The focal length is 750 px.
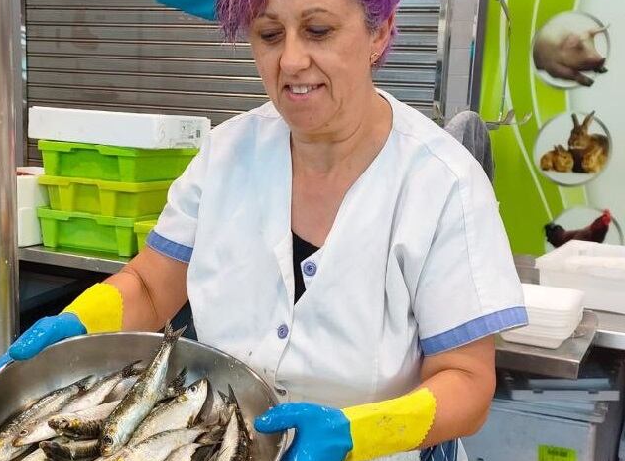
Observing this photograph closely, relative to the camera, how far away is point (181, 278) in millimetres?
1691

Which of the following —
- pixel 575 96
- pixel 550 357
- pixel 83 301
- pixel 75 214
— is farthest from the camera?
pixel 575 96

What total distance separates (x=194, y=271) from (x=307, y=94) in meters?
0.47

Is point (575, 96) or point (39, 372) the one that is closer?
point (39, 372)

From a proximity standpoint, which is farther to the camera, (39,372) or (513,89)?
(513,89)

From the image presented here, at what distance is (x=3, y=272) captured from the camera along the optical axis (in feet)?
6.07

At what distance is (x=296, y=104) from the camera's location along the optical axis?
1363mm

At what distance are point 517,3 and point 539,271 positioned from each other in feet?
7.29

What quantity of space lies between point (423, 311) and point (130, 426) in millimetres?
569

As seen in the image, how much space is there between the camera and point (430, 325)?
1392mm

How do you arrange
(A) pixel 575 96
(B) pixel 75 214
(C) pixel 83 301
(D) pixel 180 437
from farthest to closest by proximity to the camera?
1. (A) pixel 575 96
2. (B) pixel 75 214
3. (C) pixel 83 301
4. (D) pixel 180 437

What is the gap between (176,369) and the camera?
1.37 meters

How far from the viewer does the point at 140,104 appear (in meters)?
5.07

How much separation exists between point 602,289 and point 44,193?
7.45ft

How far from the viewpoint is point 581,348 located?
85.8 inches

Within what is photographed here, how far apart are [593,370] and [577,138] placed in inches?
76.3

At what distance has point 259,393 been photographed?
1.29 m

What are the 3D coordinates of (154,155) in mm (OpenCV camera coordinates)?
(-652, -310, 3059)

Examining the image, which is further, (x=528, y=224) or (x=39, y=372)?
(x=528, y=224)

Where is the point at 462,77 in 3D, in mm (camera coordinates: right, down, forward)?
(860, -877, 4353)

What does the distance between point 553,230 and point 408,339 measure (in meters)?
3.21

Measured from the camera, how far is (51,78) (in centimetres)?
527

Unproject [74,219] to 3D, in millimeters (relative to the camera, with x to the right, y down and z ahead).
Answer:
(-1008, -46, 3135)
